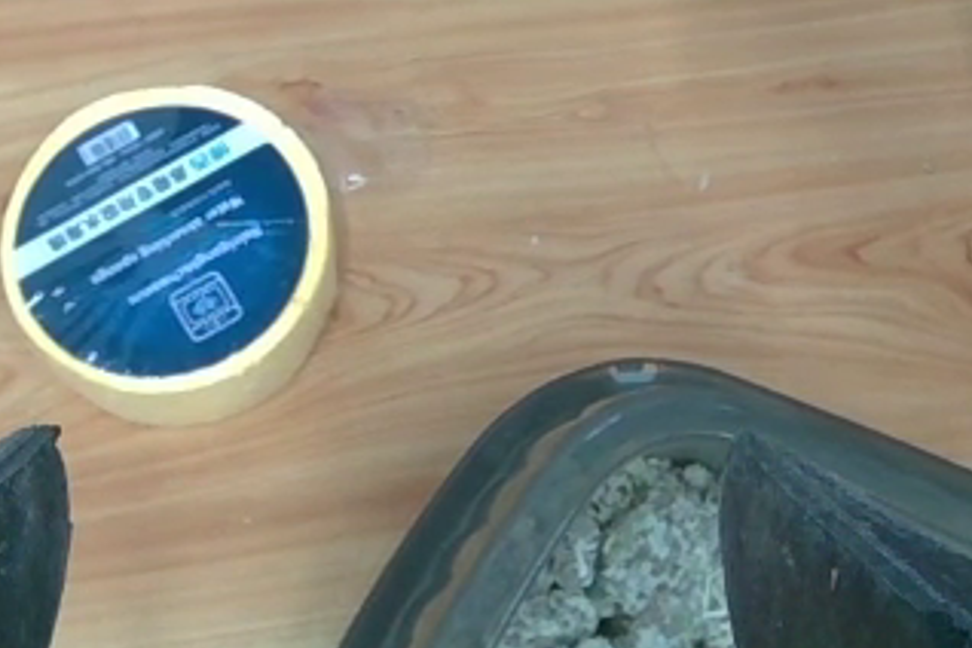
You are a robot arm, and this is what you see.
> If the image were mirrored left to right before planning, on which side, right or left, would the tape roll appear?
Right
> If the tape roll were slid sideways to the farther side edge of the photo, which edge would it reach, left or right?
Right
